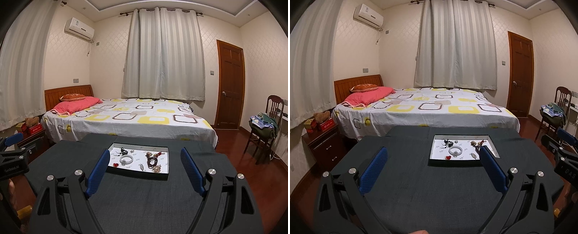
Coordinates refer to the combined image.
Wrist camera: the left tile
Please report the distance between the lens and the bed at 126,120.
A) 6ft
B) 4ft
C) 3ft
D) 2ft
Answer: C
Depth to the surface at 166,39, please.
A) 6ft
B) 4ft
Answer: A
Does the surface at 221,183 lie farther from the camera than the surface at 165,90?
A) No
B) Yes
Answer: A
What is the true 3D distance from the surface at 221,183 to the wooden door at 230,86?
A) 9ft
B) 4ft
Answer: A
